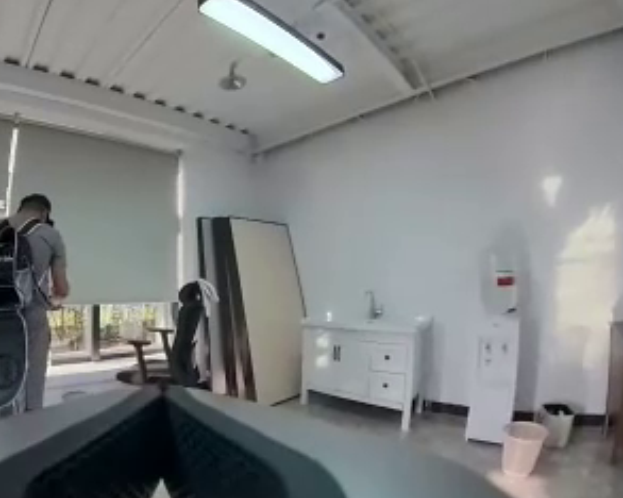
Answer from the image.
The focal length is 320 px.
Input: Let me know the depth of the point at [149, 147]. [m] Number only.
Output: 2.98
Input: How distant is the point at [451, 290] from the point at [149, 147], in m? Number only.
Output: 3.19
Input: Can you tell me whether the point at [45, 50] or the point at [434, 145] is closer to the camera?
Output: point at [45, 50]
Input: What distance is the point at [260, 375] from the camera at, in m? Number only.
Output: 2.89
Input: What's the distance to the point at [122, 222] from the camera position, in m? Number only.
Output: 2.66
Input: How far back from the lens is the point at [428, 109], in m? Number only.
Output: 3.04
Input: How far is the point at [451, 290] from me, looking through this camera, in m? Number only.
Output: 2.92
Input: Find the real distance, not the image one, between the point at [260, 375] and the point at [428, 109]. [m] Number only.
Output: 2.88
